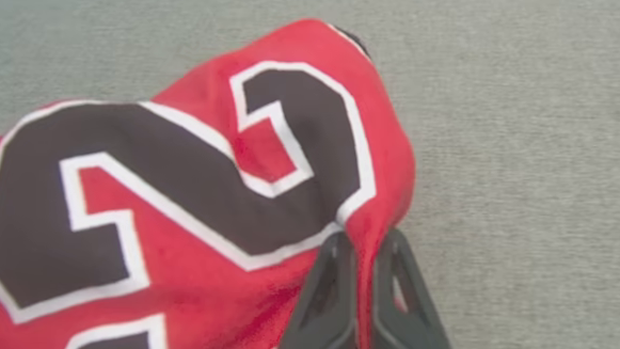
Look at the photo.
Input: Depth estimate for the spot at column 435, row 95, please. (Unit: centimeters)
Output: 21.0 cm
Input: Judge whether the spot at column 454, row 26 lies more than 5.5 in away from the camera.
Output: Yes
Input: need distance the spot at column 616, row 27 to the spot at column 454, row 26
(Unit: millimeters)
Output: 76 mm
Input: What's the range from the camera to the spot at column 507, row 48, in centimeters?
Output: 23.0 cm
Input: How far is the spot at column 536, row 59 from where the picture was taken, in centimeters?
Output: 22.4 cm
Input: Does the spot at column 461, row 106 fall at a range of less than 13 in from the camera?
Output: Yes
